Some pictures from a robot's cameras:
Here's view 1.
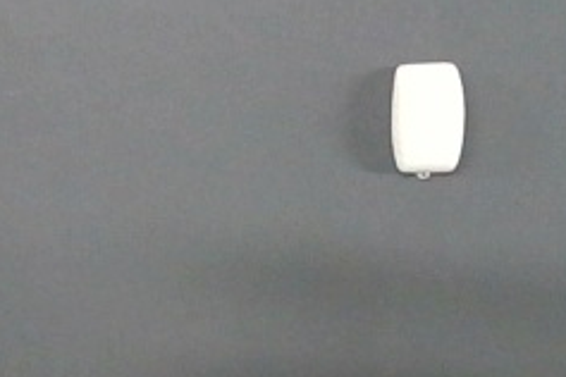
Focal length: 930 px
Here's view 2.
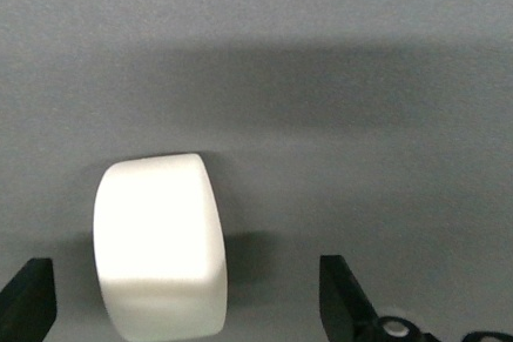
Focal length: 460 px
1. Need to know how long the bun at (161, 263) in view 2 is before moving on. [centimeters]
Around 5.9 centimeters, longest side.
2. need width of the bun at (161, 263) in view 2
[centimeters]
roughly 4.0 centimeters
